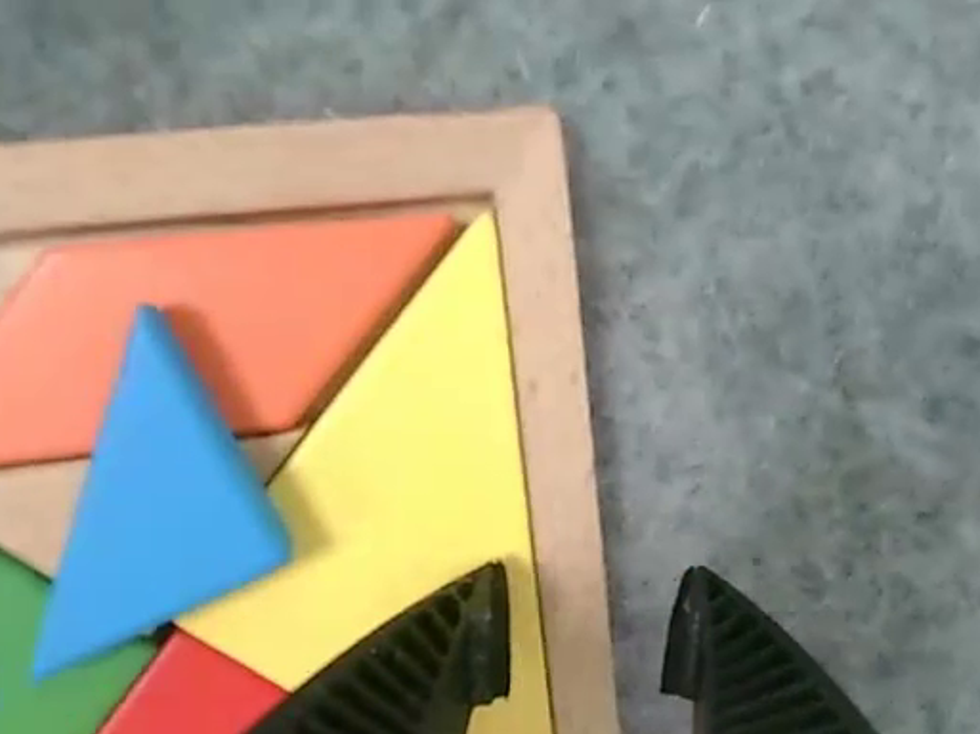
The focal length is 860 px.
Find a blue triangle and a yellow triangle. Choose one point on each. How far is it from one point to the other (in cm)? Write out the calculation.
Blue triangle: pixel (153, 505), depth ≈ 10.5 cm
Yellow triangle: pixel (421, 488), depth ≈ 11.7 cm
Gap in the image plane ≈ 3.1 cm
Depth gap = 11.7 - 10.5 = 1.2 cm
Straight-line distance = √(gap in the image plane² + depth gap²) = √(3.1² + 1.2²) = 3.3 cm
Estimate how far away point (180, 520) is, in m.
0.106
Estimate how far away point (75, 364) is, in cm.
10.3
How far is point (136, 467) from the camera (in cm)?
10.4
